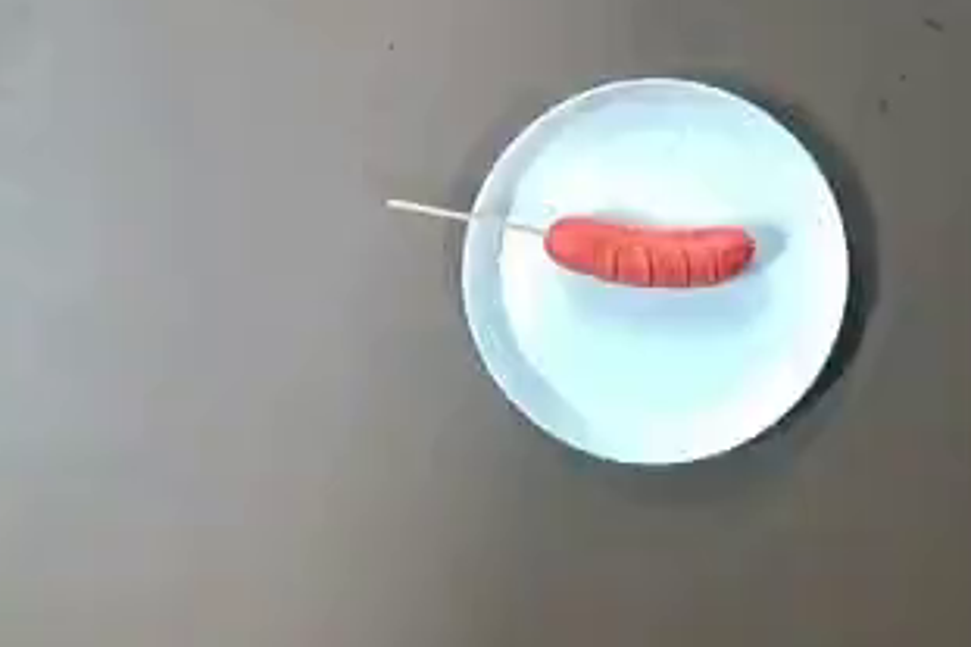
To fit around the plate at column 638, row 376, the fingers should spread 18.5 centimeters.
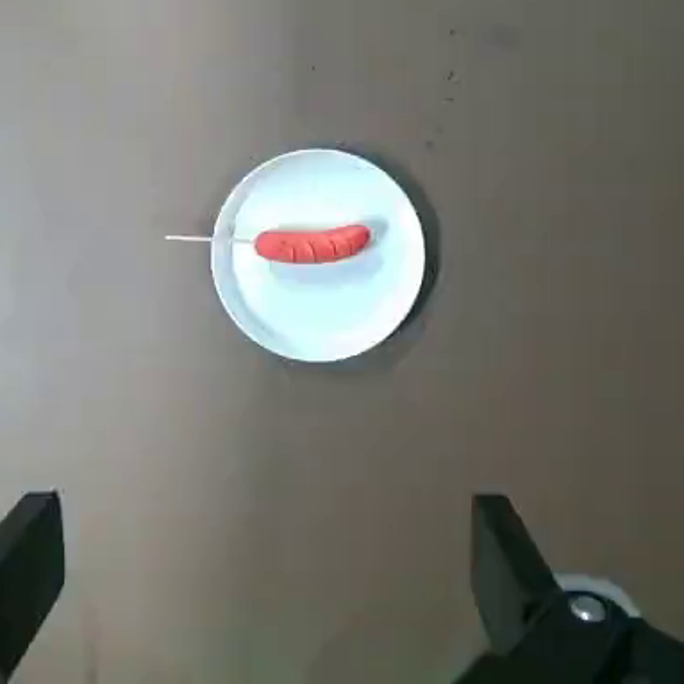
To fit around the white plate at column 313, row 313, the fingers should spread 18.5 centimeters.
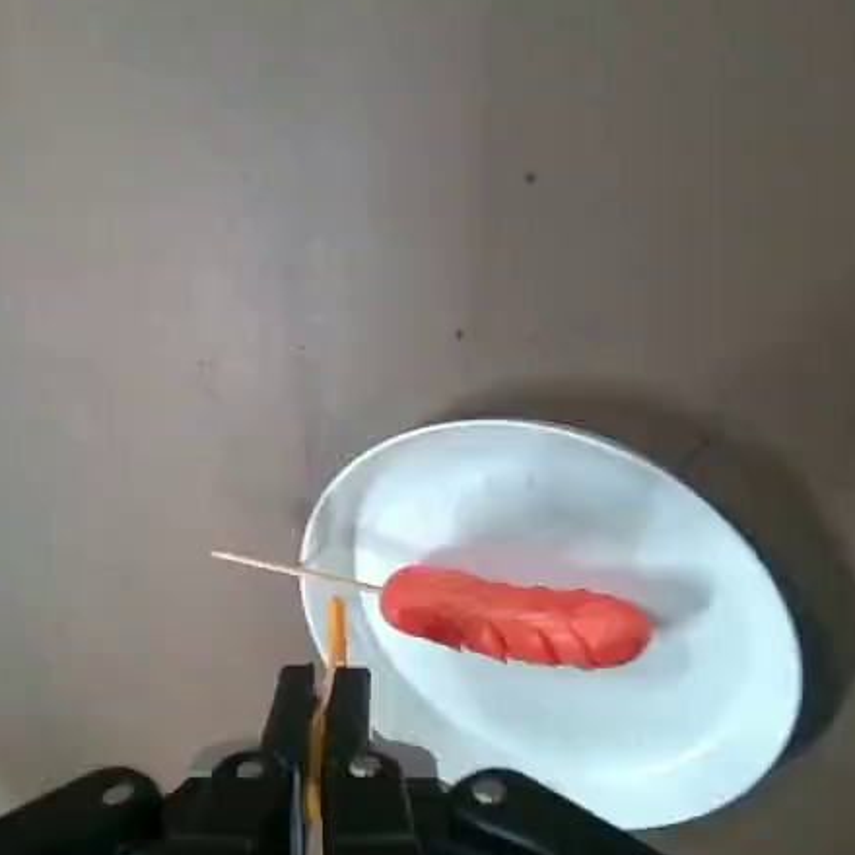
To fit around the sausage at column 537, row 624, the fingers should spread 2.6 centimeters.
